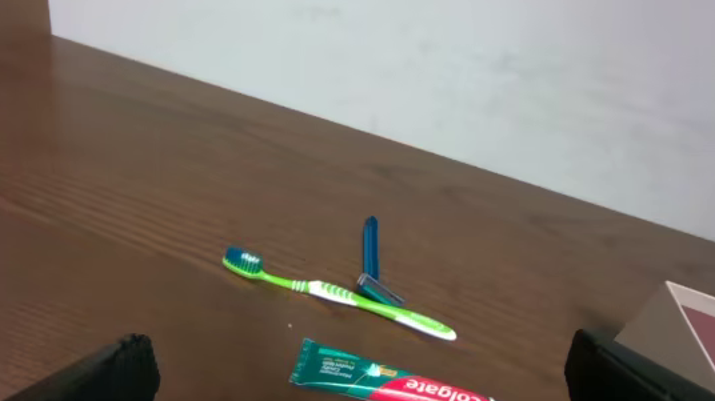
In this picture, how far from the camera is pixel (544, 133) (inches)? The camera is 22.8 in from pixel (544, 133).
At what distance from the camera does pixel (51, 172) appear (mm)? Pixel (51, 172) sits about 372 mm away.
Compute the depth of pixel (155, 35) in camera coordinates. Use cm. Roughly 60.5 cm from the viewpoint.
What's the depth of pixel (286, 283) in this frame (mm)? It's roughly 332 mm from the lens.
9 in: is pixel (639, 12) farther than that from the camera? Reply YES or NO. YES
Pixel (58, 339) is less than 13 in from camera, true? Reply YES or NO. YES
